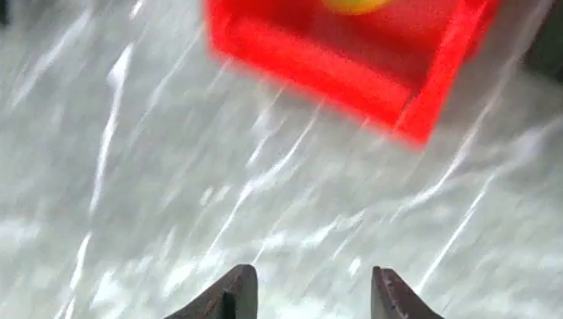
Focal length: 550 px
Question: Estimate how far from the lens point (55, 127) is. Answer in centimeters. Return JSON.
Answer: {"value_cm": 34.8}

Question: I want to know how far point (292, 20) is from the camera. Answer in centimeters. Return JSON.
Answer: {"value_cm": 30.4}

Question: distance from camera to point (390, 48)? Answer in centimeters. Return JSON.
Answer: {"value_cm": 28.6}

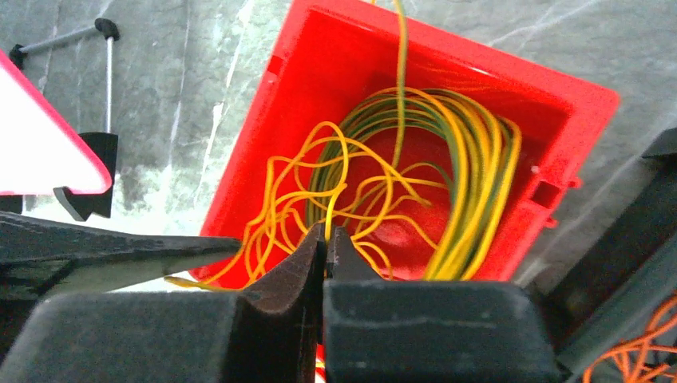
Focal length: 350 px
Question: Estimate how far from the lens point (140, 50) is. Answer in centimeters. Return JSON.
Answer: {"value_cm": 28.5}

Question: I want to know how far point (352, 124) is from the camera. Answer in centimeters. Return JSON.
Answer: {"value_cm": 18.9}

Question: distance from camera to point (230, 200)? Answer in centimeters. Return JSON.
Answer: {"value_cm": 15.8}

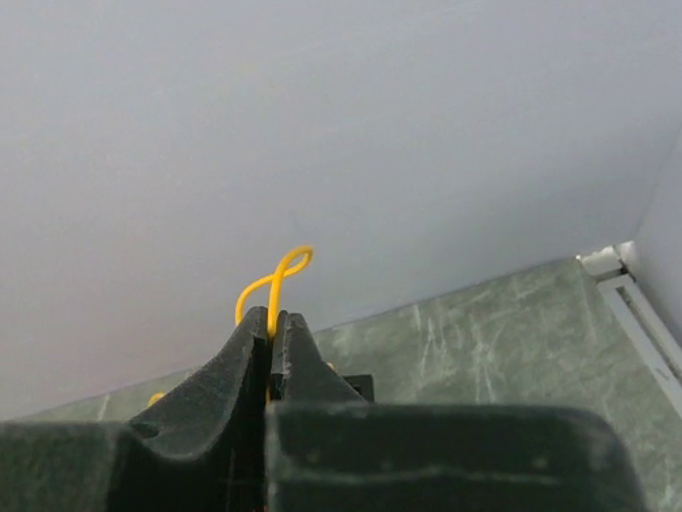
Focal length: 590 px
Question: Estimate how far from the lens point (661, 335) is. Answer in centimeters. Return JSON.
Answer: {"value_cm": 54.1}

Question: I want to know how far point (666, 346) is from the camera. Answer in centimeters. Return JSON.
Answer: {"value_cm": 53.4}

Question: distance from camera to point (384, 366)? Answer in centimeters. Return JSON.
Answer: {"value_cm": 54.1}

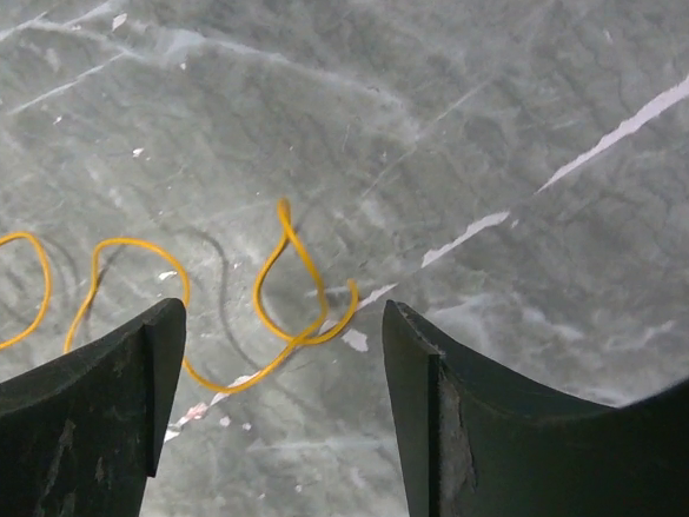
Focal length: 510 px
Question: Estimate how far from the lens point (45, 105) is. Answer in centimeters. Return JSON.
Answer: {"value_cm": 19.1}

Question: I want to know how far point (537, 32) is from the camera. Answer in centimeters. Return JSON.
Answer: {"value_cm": 15.4}

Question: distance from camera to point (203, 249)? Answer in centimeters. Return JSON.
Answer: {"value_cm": 18.3}

